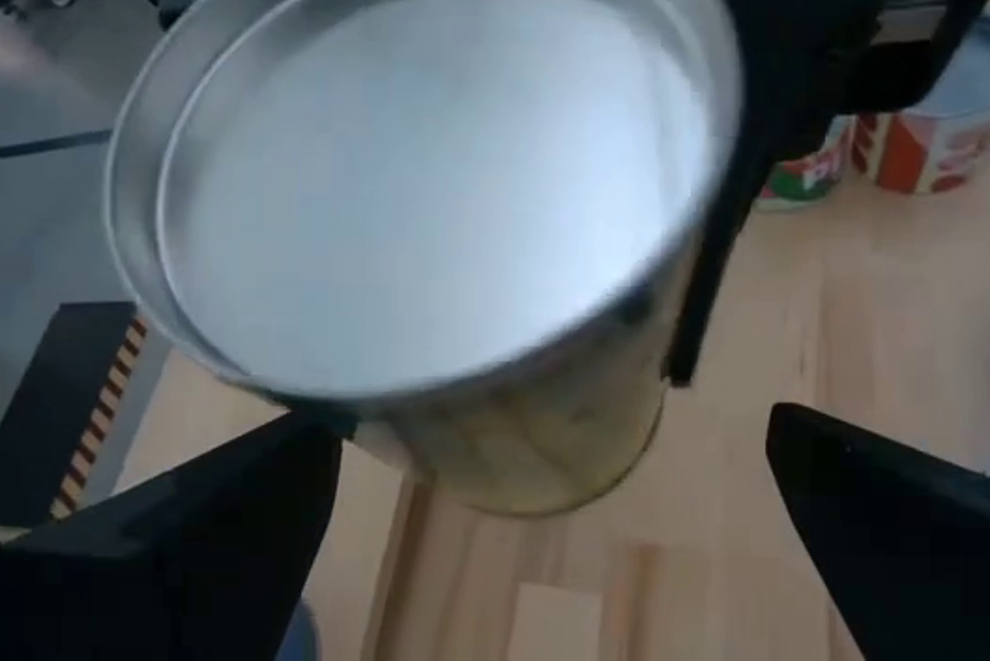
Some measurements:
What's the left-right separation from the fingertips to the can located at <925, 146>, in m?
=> Right by 0.176 metres.
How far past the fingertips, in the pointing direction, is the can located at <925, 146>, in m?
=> ~0.188 metres.
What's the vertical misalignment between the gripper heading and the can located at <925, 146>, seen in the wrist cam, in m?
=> Up by 0.040 metres.
